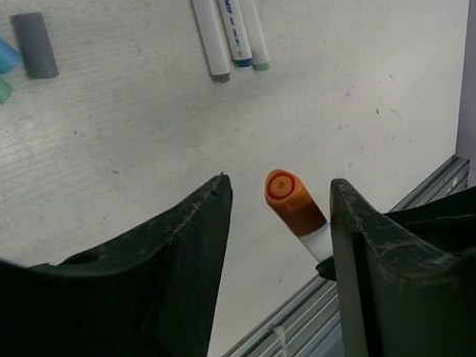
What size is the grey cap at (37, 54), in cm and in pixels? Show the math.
Actual size ~ 3.0 cm
Edges: (26, 14), (44, 77)
Apparent size = sqrt((44 - 26)**2 + (77 - 14)**2) = 66 px
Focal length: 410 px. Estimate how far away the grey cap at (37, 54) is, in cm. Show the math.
Distance = focal length * actual size / apparent size = 410 * 3.0 / 66 = 18.6 cm
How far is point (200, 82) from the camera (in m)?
0.275
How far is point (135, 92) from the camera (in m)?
0.242
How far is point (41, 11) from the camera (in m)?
0.196
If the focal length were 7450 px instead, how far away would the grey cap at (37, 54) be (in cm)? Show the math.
Distance = focal length * actual size / apparent size = 7450 * 3.0 / 66 = 338.6 cm
